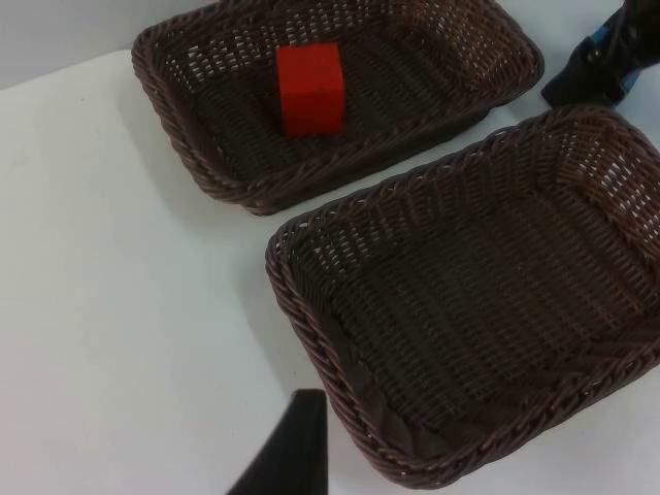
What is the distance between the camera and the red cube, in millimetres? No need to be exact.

around 482 mm

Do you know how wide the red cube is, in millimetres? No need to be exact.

around 48 mm

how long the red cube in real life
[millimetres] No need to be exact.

around 69 mm

